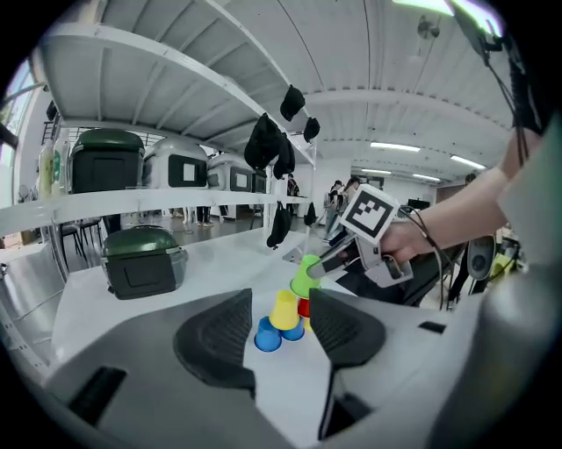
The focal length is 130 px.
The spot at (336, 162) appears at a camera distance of four hundred sixty-seven centimetres.
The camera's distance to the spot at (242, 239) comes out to one hundred fifteen centimetres.
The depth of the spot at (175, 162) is forty-six centimetres.
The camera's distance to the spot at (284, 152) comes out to sixty-eight centimetres.
